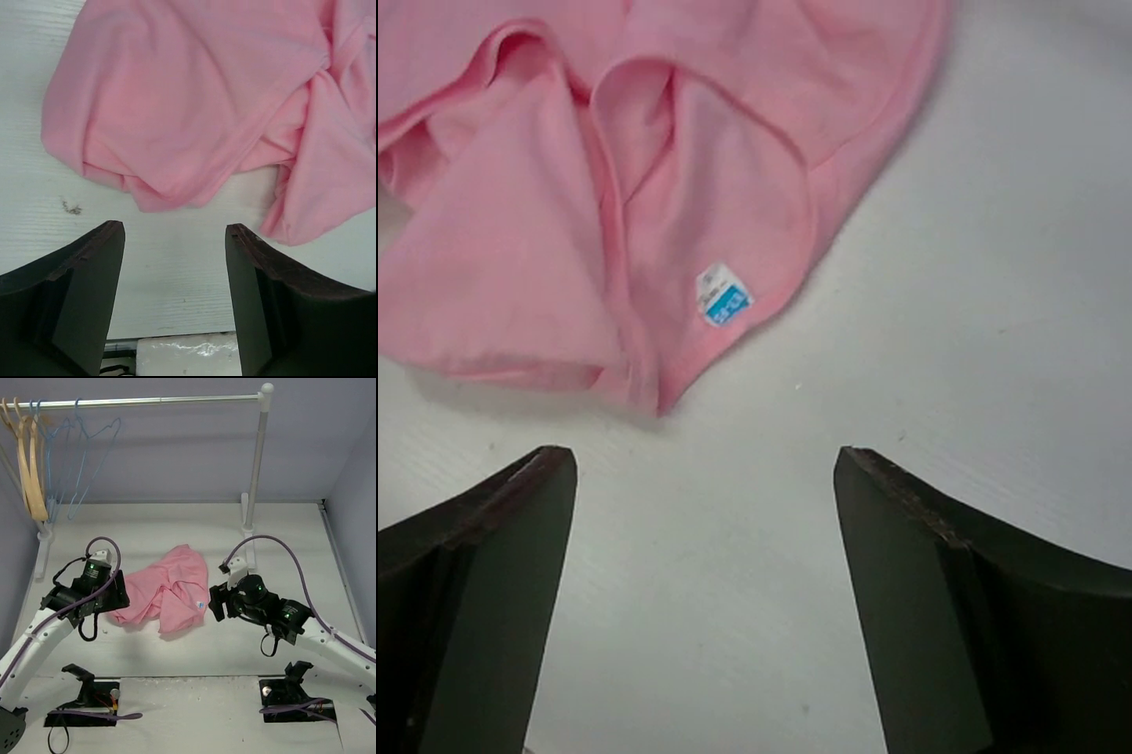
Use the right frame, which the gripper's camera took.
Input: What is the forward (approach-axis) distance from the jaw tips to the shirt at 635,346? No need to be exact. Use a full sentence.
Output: The approach-axis offset between the TCP and the shirt at 635,346 is 0.11 metres.
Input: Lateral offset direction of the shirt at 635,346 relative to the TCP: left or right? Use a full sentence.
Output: Measured against the claw, the shirt at 635,346 lies left.
